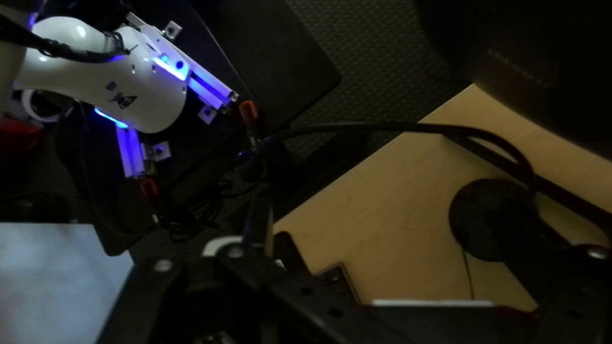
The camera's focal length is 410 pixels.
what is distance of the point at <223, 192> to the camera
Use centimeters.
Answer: Its depth is about 102.7 centimeters.
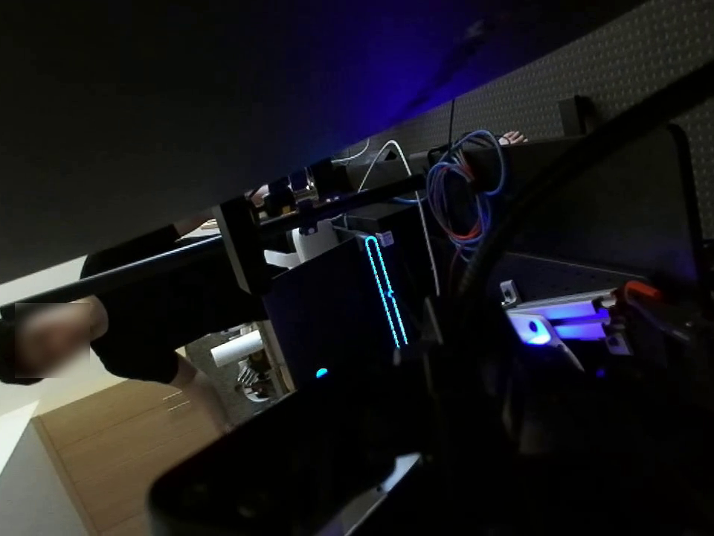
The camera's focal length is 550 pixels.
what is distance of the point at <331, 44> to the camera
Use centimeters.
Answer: Its depth is about 12.7 centimeters.
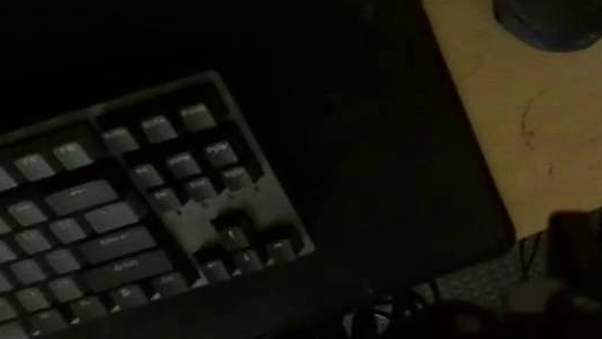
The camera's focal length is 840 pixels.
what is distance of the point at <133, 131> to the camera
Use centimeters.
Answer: Its depth is about 40.2 centimeters.
